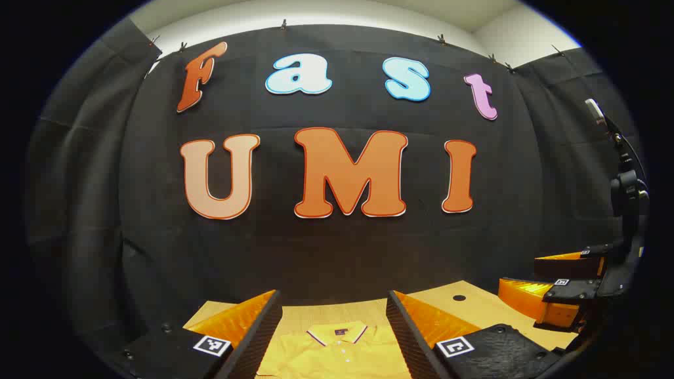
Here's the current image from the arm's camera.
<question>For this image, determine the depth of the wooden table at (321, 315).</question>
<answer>About 63.6 centimetres.</answer>
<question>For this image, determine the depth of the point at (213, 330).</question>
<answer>About 7.1 centimetres.</answer>
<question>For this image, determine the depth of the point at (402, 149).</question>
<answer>About 70.8 centimetres.</answer>
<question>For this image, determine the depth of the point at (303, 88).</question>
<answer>About 68.9 centimetres.</answer>
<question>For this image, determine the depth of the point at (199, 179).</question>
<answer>About 65.0 centimetres.</answer>
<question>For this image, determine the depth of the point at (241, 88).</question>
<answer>About 67.6 centimetres.</answer>
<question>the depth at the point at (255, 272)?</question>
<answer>About 67.4 centimetres.</answer>
